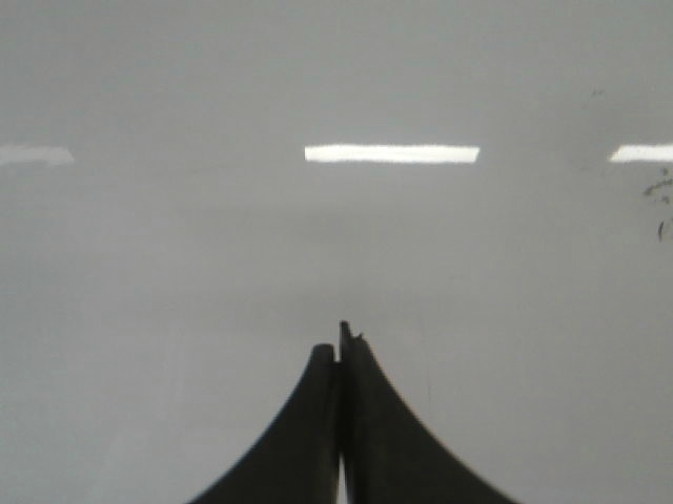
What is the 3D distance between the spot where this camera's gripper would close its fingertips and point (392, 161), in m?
0.289

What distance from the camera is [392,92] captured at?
38.3 cm

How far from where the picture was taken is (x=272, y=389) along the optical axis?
1.368 ft

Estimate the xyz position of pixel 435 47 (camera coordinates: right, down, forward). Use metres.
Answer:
(0.070, -0.141, 0.378)

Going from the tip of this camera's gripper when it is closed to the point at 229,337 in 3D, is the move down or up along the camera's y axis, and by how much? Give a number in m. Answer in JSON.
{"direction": "down", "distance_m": 0.046}

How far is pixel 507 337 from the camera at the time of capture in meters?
0.400

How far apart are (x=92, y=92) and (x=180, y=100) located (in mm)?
68

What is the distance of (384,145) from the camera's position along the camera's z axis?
0.388 meters

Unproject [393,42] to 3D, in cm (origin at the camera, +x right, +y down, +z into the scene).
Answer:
(3.9, -14.5, 37.9)

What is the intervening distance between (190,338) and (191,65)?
0.696 ft

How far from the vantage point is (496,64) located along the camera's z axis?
1.238 ft

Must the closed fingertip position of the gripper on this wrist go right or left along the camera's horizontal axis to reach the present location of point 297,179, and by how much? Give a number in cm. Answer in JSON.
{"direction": "left", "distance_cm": 3.4}

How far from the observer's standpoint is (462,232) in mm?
392

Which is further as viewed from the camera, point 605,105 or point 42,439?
point 42,439

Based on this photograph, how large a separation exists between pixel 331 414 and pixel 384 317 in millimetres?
324

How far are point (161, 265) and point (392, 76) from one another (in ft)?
0.755

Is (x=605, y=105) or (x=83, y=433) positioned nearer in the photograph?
(x=605, y=105)

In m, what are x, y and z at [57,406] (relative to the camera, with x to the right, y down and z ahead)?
(-0.235, 0.138, 0.431)

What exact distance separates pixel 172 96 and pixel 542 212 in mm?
291

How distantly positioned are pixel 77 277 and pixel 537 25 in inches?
15.76

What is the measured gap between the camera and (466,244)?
0.393 metres

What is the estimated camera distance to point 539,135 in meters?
0.382

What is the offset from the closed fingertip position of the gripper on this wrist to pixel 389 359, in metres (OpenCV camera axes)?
(0.038, 0.063, 0.291)

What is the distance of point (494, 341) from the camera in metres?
0.402
